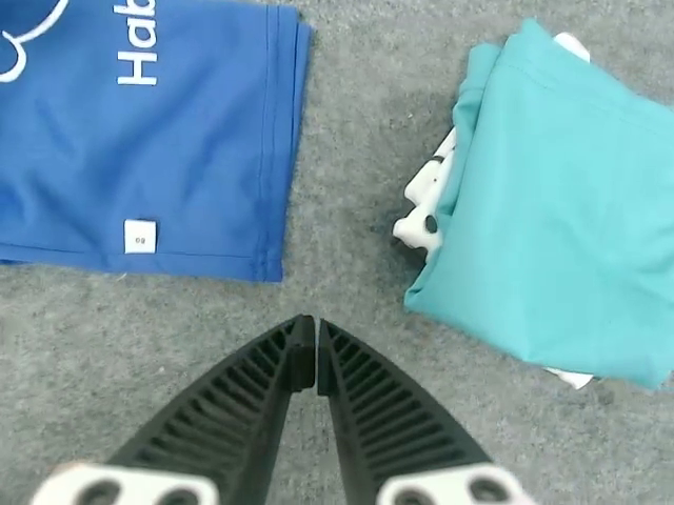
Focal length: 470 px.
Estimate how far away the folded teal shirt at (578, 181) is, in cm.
25.1
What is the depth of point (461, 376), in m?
0.289
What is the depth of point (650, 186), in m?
0.260
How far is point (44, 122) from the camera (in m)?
0.234
